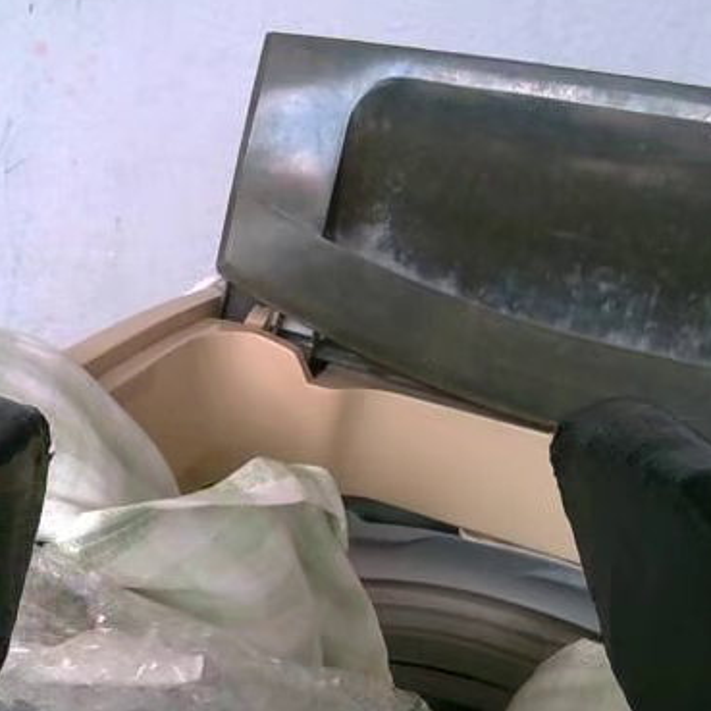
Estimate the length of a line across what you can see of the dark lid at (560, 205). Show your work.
True span ≈ 17.4 cm
Edge pixels: (531, 421), (579, 72)
Apparent span = √((579 − 531)² + (421 − 72)²) = 352 px
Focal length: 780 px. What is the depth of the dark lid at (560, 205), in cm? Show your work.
Depth = focal length × true span ÷ apparent span = 780 × 17.4 ÷ 352 = 38.6 cm
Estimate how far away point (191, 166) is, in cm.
63.7
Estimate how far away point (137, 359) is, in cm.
37.7
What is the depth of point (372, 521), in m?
0.45
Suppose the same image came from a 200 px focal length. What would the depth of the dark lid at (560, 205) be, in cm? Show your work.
Depth = focal length × true span ÷ apparent span = 200 × 17.4 ÷ 352 = 9.9 cm
